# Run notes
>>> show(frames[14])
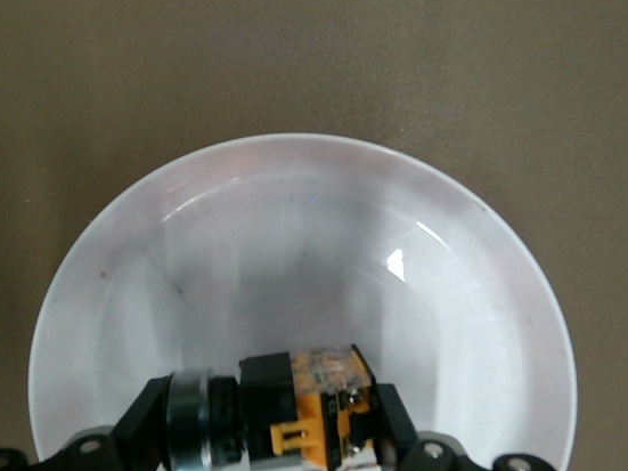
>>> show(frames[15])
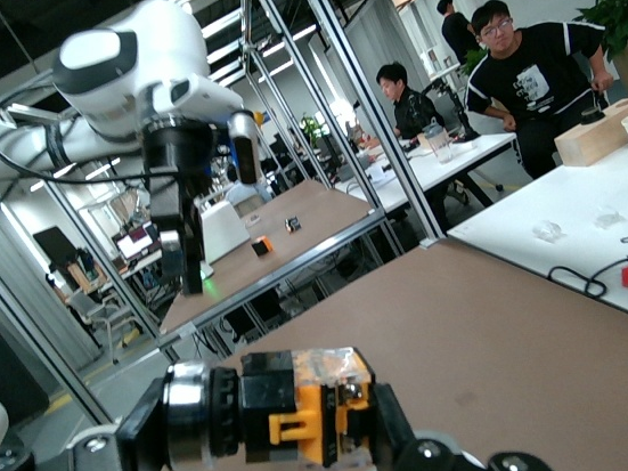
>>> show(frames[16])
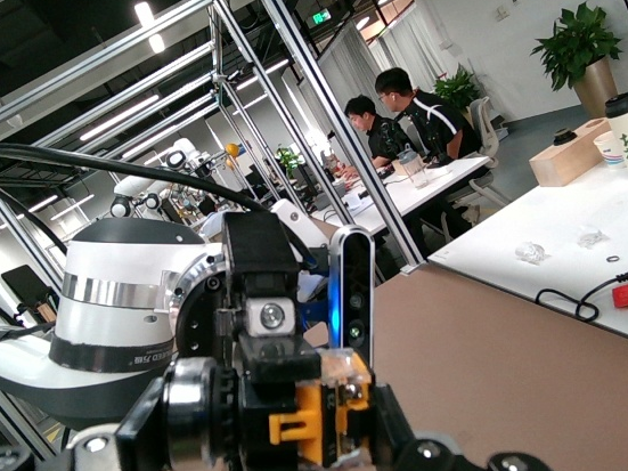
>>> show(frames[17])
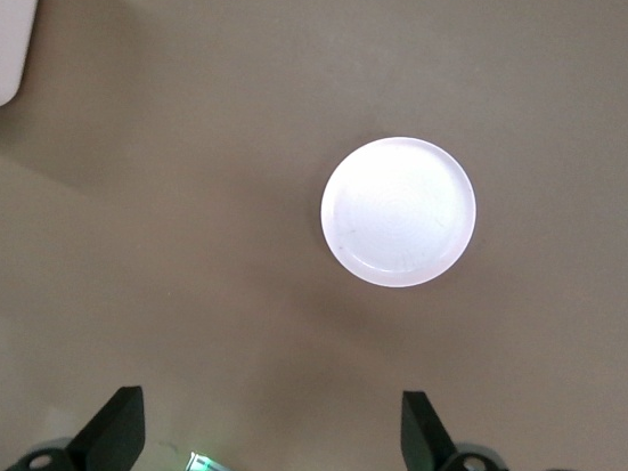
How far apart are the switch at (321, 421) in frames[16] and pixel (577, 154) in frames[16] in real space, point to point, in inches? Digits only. 54.7
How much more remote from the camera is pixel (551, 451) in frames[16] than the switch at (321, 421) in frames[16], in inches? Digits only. 16.7
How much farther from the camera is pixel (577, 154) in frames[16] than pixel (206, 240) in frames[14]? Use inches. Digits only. 43.6
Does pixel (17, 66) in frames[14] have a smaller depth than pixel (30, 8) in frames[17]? yes
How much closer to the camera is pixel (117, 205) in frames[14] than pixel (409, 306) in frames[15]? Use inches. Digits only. 37.3
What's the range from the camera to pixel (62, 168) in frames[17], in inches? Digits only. 23.7
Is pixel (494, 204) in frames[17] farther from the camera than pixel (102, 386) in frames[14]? yes
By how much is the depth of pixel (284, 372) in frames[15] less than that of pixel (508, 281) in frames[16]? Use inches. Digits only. 33.1
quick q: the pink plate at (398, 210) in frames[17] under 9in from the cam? no
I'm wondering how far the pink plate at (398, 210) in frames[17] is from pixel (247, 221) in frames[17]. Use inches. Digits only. 7.7
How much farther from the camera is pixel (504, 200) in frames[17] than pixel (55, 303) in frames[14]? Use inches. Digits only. 15.3
